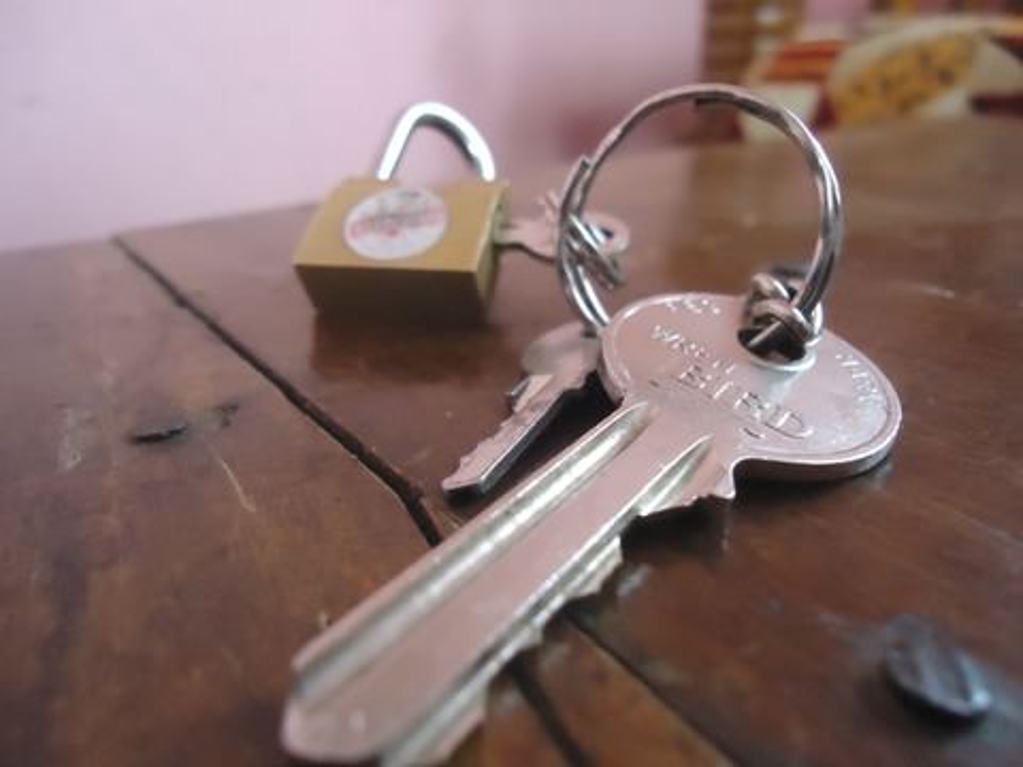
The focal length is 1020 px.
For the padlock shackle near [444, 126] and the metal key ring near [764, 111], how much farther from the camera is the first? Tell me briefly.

Depth difference is 43 mm.

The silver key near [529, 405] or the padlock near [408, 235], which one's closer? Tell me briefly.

Going with the silver key.

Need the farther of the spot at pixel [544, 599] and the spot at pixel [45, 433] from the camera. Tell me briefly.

Looks like the spot at pixel [45, 433].

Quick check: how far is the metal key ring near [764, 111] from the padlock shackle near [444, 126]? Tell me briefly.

Roughly 56 mm in a straight line.

